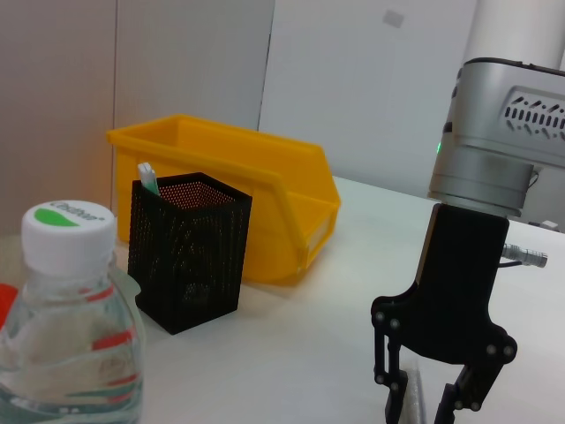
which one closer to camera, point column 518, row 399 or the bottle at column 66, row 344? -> The bottle at column 66, row 344
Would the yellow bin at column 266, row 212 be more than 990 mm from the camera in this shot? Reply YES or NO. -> NO
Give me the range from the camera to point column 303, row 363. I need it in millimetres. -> 427 mm
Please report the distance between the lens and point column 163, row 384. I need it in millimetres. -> 382 mm
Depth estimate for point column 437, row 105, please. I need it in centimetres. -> 87.1 cm
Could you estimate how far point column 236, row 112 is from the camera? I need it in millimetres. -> 875 mm
